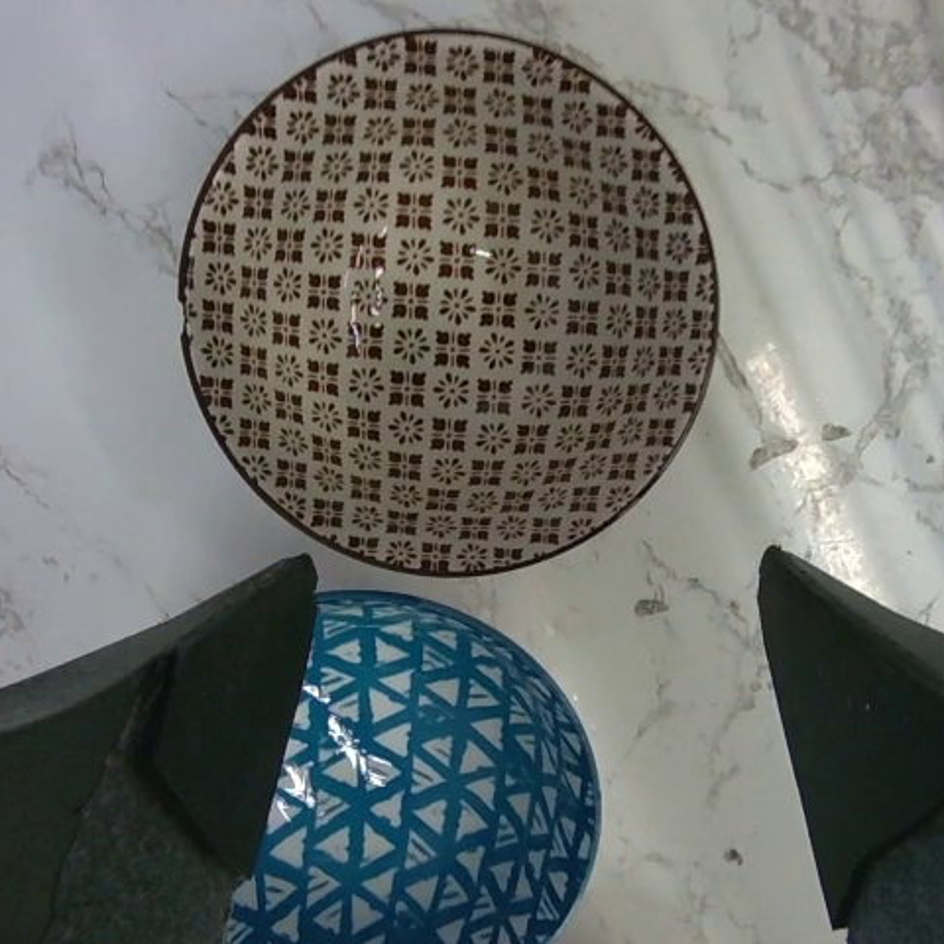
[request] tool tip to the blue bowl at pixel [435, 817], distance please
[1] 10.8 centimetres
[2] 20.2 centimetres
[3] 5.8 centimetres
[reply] 1
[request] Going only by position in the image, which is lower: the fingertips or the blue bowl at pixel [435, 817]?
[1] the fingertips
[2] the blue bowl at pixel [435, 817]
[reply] 2
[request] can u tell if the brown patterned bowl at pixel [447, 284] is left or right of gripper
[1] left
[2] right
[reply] 1
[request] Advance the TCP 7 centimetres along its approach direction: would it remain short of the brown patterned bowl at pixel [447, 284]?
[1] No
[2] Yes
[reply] 2
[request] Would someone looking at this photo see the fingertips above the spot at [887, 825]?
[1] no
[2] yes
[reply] 2
